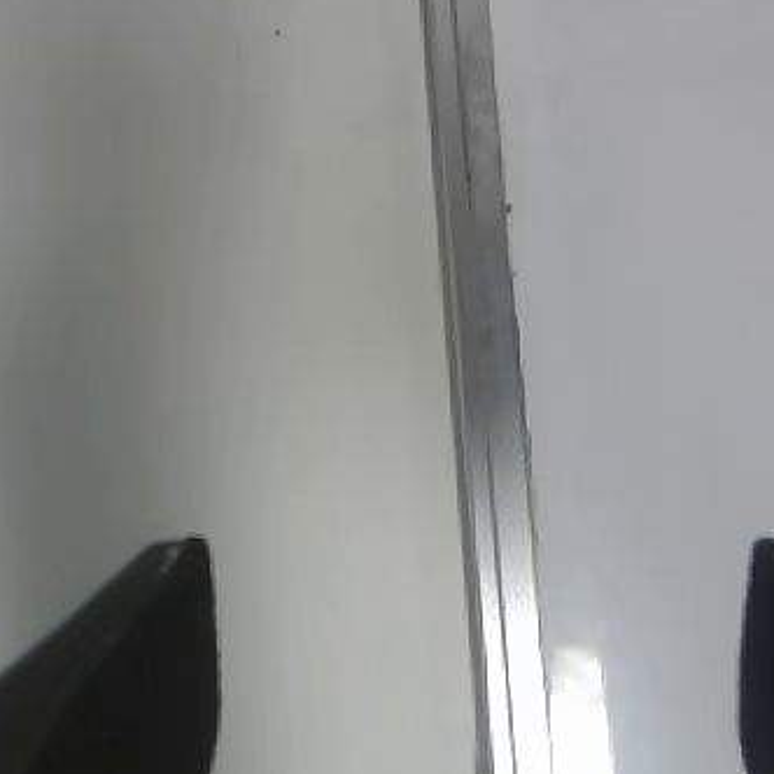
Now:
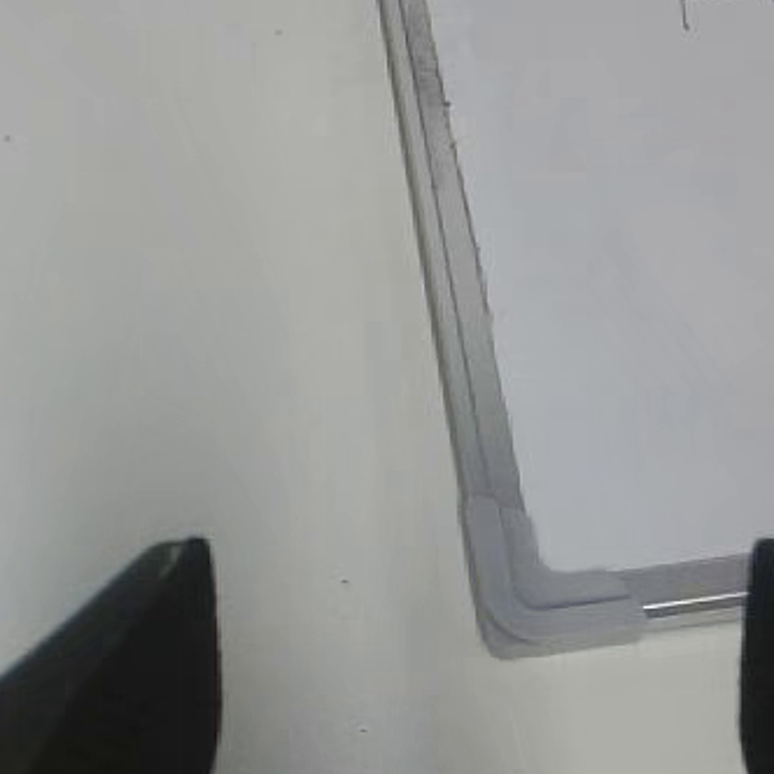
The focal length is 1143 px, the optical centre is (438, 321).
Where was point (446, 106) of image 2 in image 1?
[505, 212]
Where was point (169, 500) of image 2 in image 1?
hidden
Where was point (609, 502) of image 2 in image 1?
out of view
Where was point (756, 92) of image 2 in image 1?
out of view
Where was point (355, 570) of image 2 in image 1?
out of view
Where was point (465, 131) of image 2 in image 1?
[530, 256]
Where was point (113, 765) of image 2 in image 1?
on the gripper
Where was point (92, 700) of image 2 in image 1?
on the gripper
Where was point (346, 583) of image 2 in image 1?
out of view
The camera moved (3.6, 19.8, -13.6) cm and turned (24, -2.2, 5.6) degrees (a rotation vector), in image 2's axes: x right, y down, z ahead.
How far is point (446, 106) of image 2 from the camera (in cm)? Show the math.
Match in image 1: (505, 212)
Lens distortion: small
Corrected for the turn = (505, 212) rotated by (-24, 2.2, -5.6) degrees = (567, 695)
Disparity in y = 695 - 106 = 589 px
Pixels from centre = 695 - 321 = 374 px
Depth = (focal length * move down - pixels from centre * move ahead) / disparity = (1143 * 19.8 - 374 * (-13.6)) / 589 = (22631.4 - (-5086.4)) / 589 = 27717.8 / 589 = 47.1 cm
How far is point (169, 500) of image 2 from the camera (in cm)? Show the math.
Match in image 1: hidden, so can't triangulate
Estimated depth ≈ 38.8 cm
